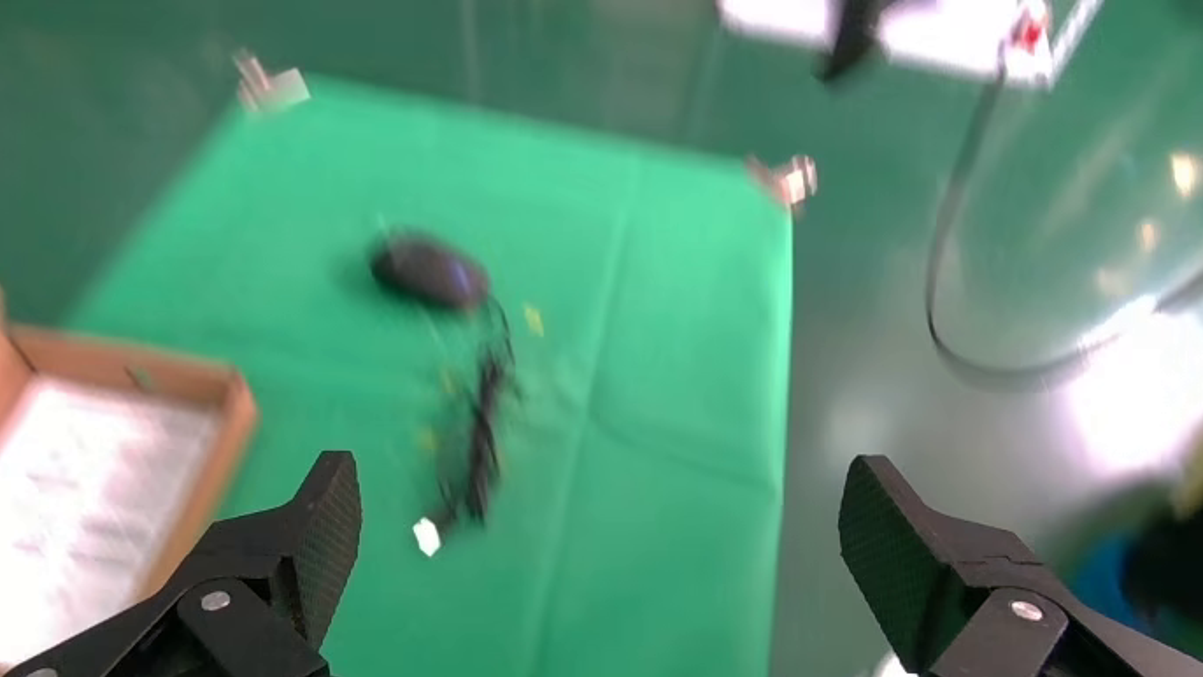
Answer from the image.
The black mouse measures 2.0 inches across.
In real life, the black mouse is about 3.9 inches long.
